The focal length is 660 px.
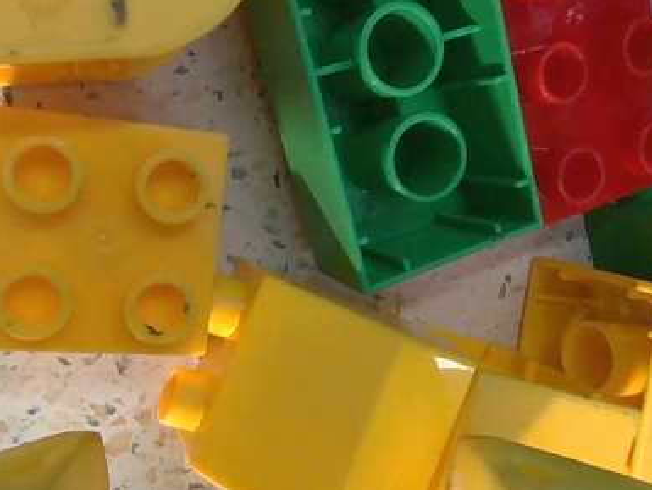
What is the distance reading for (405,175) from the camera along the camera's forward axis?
10.2 cm

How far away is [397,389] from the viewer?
91 millimetres

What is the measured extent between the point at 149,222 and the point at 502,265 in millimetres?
73

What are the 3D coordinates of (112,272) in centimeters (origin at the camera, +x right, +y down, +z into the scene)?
(-2.8, 0.4, 8.5)

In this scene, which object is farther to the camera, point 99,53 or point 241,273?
point 241,273

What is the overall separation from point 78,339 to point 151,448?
35 mm

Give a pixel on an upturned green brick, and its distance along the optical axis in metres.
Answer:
(403,60), 0.098 metres

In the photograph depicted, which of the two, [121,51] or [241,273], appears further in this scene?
[241,273]

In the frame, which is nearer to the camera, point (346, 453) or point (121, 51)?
point (121, 51)

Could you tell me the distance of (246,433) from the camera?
95 mm

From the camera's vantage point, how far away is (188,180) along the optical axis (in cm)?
8.8

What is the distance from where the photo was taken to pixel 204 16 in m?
0.073

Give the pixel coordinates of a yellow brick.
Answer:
[319,416]

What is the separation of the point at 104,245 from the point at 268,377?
0.099 ft

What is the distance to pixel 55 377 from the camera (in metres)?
0.103

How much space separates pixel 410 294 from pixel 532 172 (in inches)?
1.29

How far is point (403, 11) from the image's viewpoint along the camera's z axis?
0.092m

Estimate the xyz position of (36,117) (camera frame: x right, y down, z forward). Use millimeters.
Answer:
(-36, -16, 79)

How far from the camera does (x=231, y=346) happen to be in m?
0.097

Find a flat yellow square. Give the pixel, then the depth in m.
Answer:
(97, 246), 0.084 m
